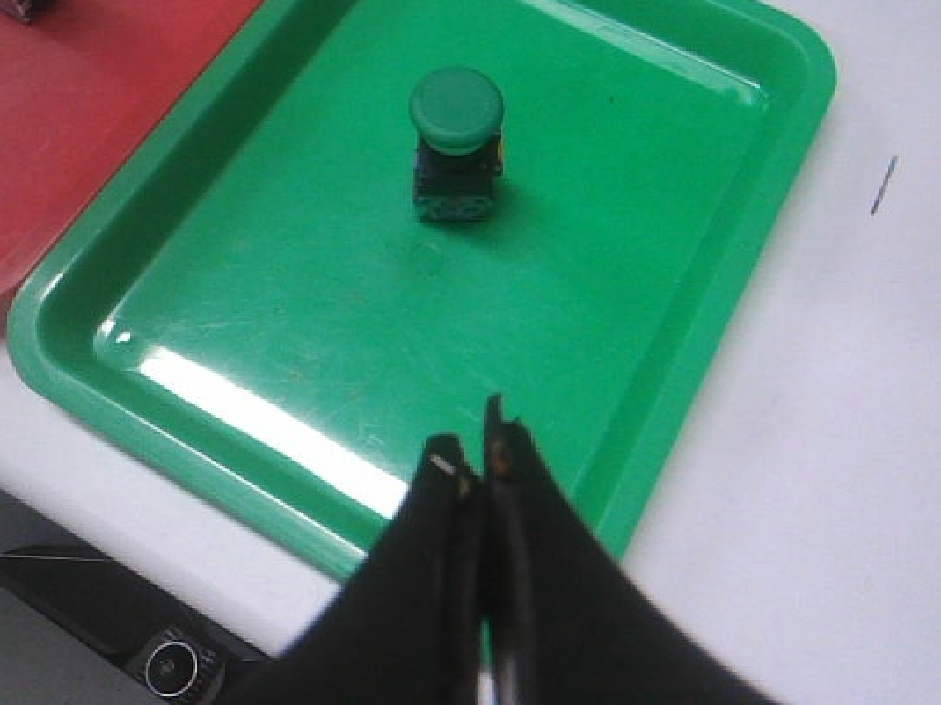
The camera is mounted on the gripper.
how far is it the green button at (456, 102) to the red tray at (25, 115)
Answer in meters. around 0.217 m
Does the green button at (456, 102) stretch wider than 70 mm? nope
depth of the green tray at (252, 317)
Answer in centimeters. around 37.4 cm
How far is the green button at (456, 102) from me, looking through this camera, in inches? around 13.3 in
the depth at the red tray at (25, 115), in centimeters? around 41.2 cm
